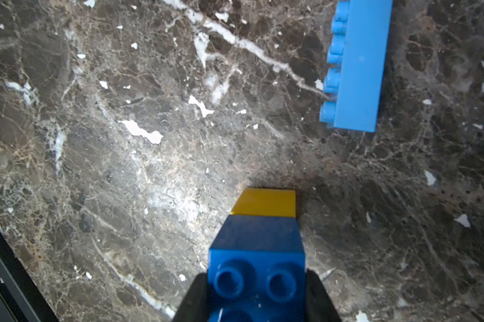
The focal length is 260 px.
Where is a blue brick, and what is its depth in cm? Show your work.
Position in the image: (361, 23)
Endpoints: (327, 53), (385, 61)
Size in the image = sqrt((385 - 327)^2 + (61 - 53)^2) = 59 px
Actual size: about 2.7 cm
Distance = focal length * actual size / size in the image = 260 * 2.7 / 59 = 11.9 cm
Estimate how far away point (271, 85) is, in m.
0.162
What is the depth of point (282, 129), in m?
0.162
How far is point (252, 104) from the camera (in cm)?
16.4
